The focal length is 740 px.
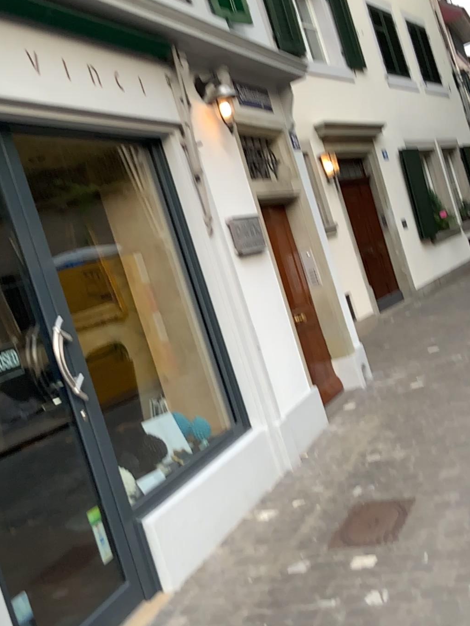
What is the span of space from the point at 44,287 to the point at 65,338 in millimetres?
264

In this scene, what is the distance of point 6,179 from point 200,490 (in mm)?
1931

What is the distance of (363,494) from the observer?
4.08 m

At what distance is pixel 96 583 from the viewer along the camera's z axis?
3441 mm

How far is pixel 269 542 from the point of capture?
3809 millimetres

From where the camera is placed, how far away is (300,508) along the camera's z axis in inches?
164

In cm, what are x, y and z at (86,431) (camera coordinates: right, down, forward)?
(-71, 57, 352)

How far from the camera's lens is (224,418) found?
16.1 ft

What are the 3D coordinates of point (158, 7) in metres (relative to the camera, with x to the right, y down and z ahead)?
(-0.47, -1.88, 4.48)

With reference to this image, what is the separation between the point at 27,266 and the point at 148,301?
1538mm

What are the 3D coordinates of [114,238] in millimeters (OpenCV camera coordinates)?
(-817, -503, 4963)

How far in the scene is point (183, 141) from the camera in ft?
15.7

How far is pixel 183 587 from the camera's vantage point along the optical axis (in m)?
3.57

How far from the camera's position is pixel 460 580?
288 cm

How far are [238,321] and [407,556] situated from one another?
6.92ft

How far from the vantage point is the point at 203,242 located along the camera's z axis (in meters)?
4.85
